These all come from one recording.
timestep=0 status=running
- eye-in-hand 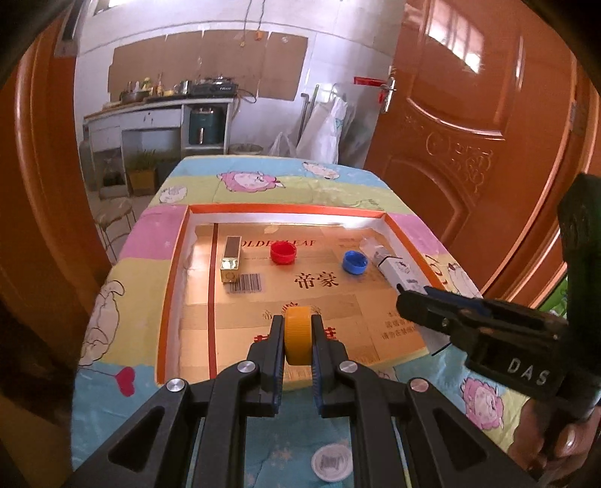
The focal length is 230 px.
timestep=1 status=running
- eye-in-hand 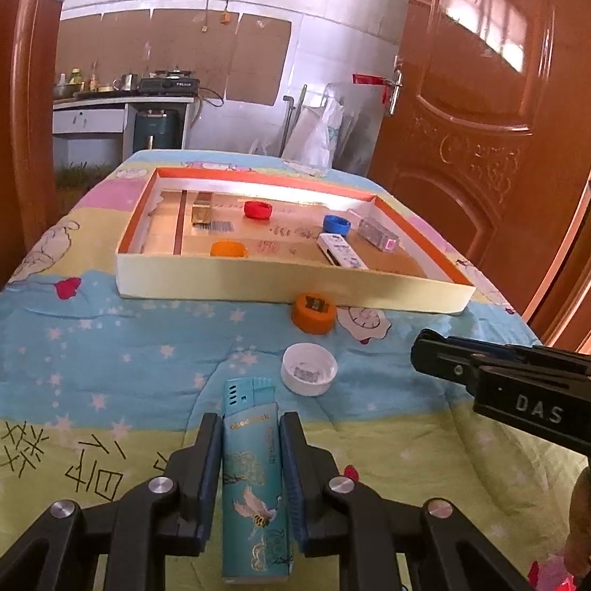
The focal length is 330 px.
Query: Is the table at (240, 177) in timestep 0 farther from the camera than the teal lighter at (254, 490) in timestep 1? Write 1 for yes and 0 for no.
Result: 1
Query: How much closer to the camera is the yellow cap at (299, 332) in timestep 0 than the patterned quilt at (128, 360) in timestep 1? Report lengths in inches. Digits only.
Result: 3
